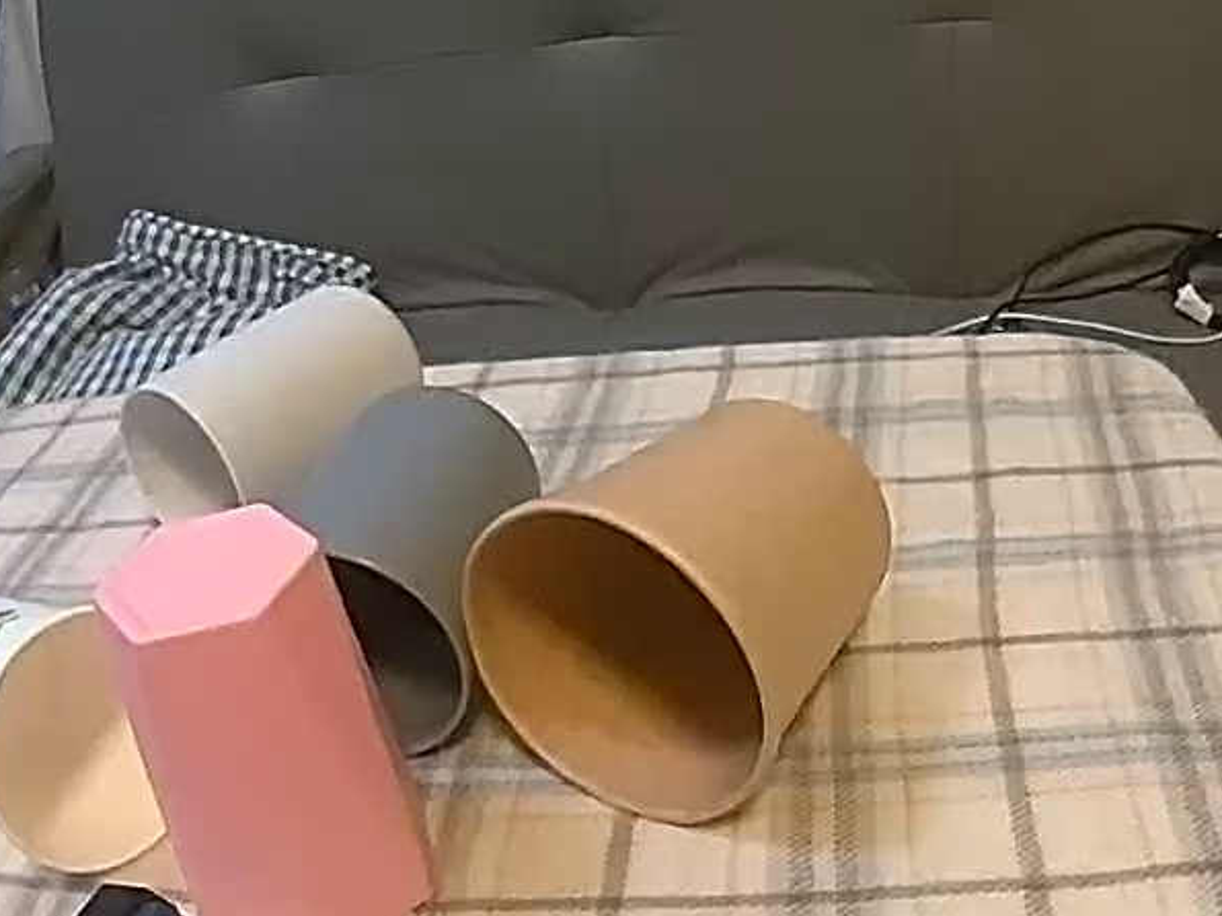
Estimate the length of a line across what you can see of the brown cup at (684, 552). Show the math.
Actual size ≈ 11.4 cm
Endpoints: (553, 768), (776, 403)
Size in the image = √((776 - 553)² + (768 - 403)²) = 428 px
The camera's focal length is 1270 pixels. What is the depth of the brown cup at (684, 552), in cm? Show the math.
Distance = focal length · actual size / size in the image = 1270 · 11.4 / 428 = 33.8 cm
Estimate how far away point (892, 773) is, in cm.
32.5
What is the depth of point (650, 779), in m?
0.327
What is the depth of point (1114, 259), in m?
1.023
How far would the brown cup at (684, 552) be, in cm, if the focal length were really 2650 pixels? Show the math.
Distance = focal length · actual size / size in the image = 2650 · 11.4 / 428 = 70.6 cm
